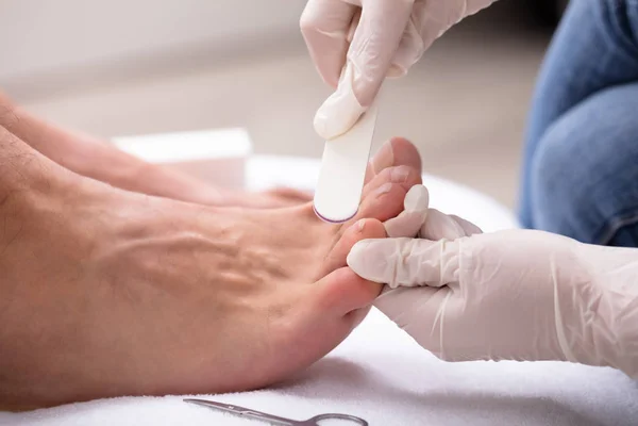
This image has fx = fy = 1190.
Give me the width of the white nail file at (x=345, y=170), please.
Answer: about 0.021 metres
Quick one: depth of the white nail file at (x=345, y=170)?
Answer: about 0.536 metres
